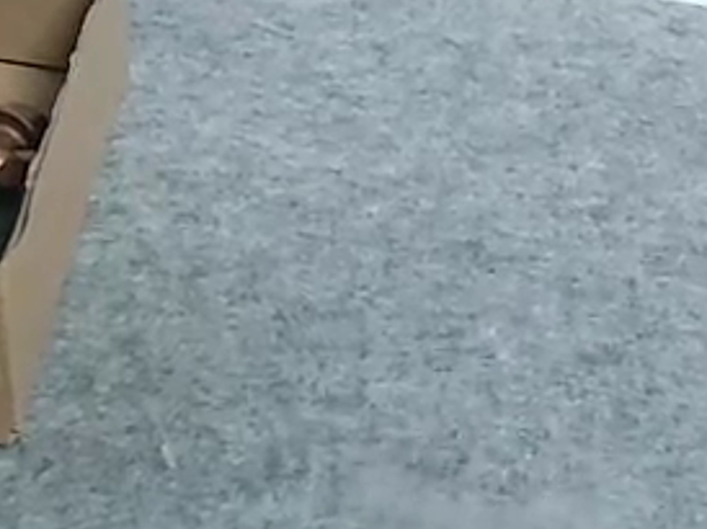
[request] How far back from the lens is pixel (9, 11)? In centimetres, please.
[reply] 35.5 centimetres
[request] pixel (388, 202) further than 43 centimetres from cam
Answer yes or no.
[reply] No
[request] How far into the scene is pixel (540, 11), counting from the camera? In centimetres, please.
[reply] 43.9 centimetres
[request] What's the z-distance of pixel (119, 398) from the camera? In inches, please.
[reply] 10.5 inches
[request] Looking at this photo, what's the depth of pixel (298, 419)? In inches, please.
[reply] 10.5 inches
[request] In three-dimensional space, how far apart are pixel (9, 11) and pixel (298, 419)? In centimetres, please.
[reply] 16.3 centimetres
